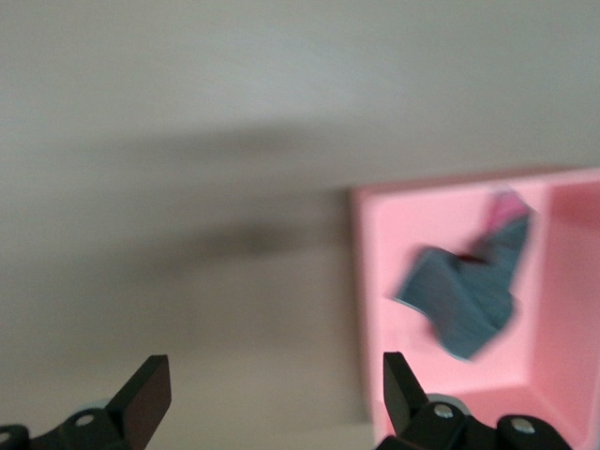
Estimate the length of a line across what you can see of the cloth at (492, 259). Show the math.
True span ~ 15.9 cm
Edges: (431, 321), (528, 224)
Apparent span = sqrt((528 - 431)**2 + (321 - 224)**2) = 137 px
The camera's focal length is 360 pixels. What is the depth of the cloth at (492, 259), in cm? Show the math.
Distance from the camera = focal length * true span / apparent span = 360 * 15.9 / 137 = 41.8 cm
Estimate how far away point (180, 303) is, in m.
0.423
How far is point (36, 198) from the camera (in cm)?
37.6
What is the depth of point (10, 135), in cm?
35.6
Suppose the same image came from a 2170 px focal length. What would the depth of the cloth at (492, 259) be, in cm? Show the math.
Distance from the camera = focal length * true span / apparent span = 2170 * 15.9 / 137 = 251.8 cm
